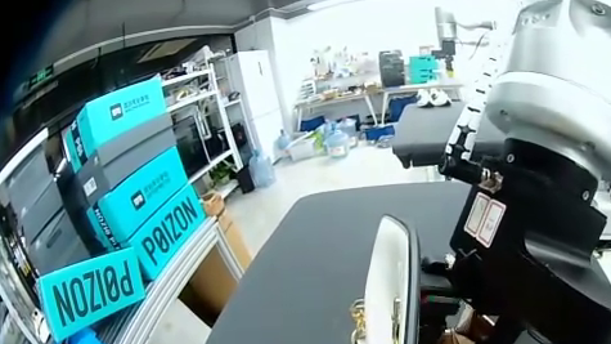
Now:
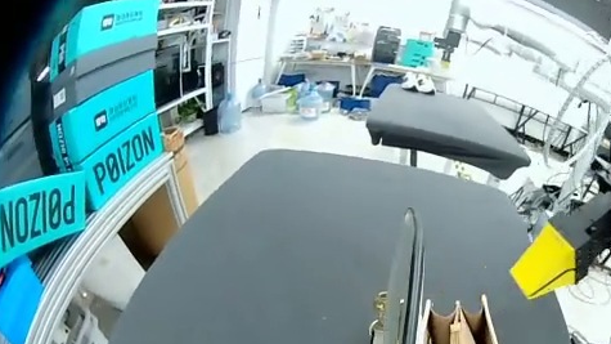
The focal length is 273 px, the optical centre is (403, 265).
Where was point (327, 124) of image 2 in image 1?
[358, 158]
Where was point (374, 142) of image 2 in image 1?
[406, 165]
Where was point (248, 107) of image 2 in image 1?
[278, 159]
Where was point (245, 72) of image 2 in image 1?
[265, 127]
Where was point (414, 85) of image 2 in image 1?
[429, 101]
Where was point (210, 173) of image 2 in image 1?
[257, 228]
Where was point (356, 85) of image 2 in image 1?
[376, 114]
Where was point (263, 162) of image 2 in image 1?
[300, 211]
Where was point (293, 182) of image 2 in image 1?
[335, 221]
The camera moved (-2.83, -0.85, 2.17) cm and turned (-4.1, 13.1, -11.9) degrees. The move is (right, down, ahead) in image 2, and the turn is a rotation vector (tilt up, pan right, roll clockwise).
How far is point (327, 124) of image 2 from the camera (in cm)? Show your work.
Same point in image 1: (358, 158)
Lens distortion: too large to triangulate
Depth by eye: about 323.2 cm
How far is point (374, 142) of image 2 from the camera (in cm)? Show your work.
Same point in image 1: (406, 165)
Lens distortion: too large to triangulate
Depth by eye: about 101.5 cm
